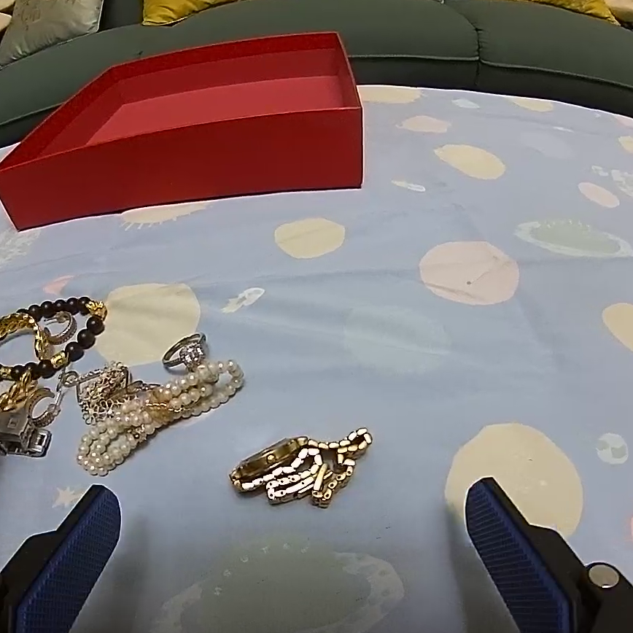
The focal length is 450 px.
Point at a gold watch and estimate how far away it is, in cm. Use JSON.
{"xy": [300, 463], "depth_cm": 13.4}
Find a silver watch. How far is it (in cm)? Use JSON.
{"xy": [1, 434], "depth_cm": 15.8}
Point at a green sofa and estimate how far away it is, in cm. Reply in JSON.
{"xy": [406, 40], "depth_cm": 69.8}
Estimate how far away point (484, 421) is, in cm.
14.5
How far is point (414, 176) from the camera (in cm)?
24.9
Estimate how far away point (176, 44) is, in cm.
76.5
